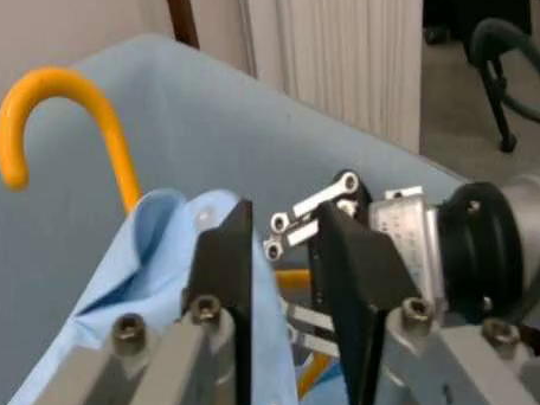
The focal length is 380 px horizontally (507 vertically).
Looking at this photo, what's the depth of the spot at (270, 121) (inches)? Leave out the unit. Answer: 26.2
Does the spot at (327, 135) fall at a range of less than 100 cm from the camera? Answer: yes
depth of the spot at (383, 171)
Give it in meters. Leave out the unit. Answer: 0.535
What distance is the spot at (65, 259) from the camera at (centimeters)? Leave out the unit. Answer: 58.8
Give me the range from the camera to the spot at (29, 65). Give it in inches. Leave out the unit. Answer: 26.1
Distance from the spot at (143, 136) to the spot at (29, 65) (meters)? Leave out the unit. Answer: 0.214
